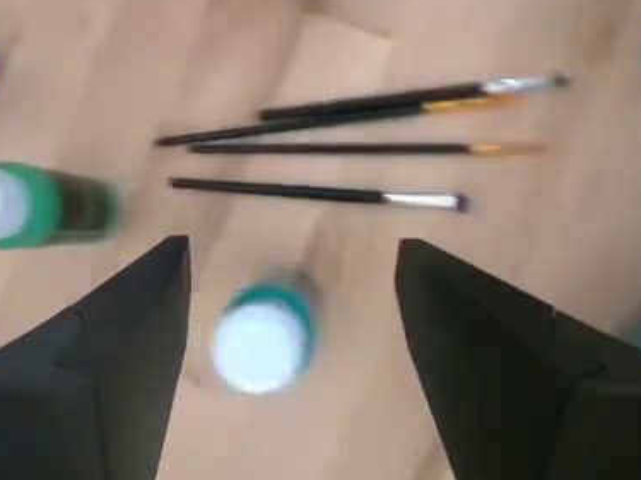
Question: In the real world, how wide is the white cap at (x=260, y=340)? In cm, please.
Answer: Approximately 2.9 cm.

